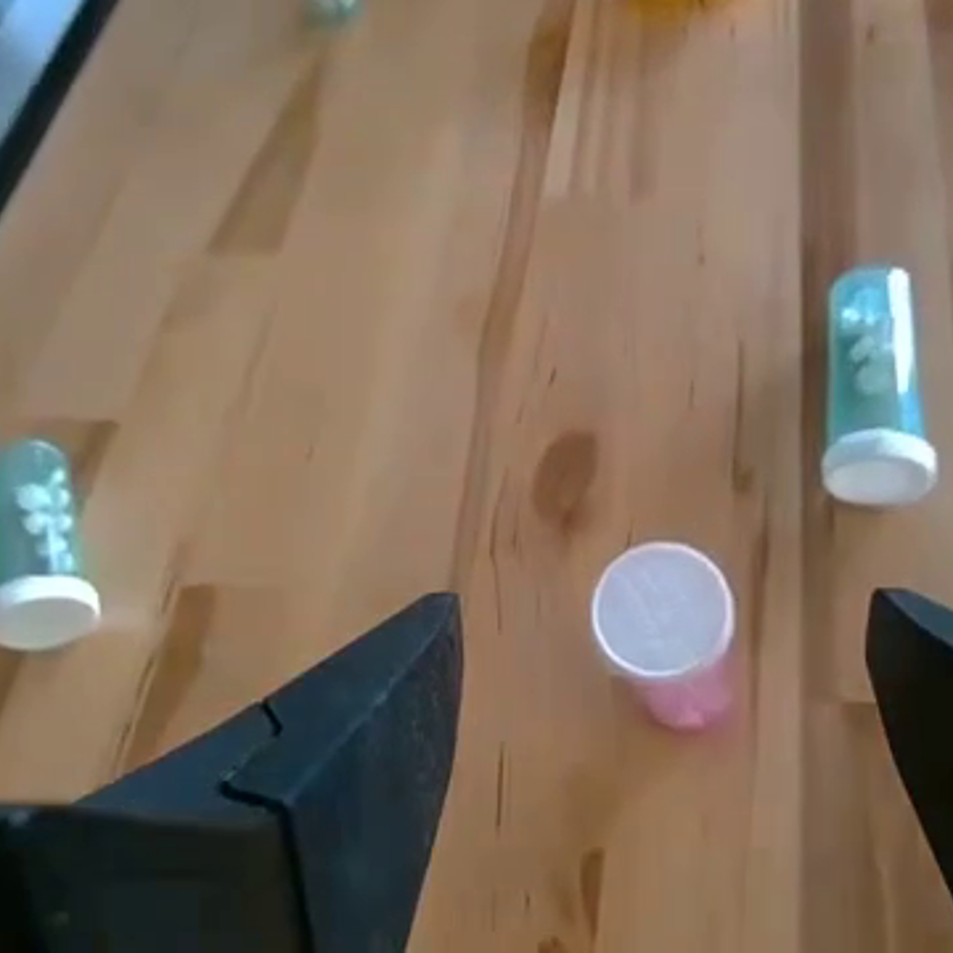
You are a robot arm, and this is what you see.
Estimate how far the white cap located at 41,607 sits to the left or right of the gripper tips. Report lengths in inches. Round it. 6 inches left.
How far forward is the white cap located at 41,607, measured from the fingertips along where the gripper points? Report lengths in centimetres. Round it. About 11 centimetres.
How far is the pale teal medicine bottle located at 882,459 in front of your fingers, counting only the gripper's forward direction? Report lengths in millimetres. About 100 millimetres.
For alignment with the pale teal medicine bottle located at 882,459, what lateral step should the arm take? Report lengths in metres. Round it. 0.06 metres right.
